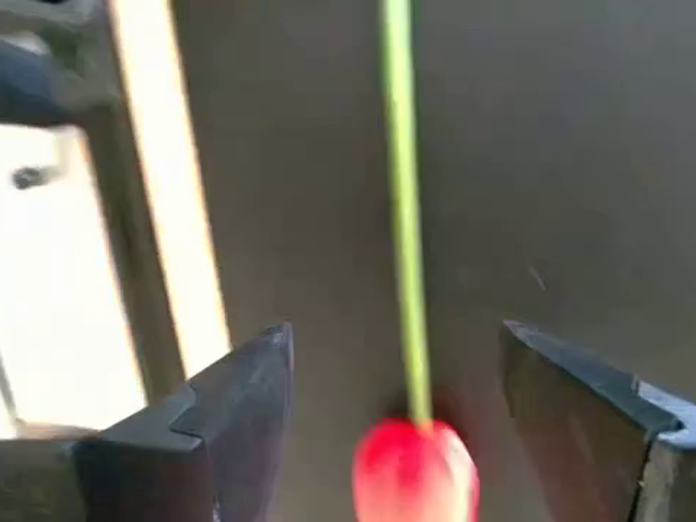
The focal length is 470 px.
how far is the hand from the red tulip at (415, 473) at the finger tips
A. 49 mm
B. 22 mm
A
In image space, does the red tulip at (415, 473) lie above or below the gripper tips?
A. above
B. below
B
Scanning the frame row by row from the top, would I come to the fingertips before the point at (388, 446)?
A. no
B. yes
B
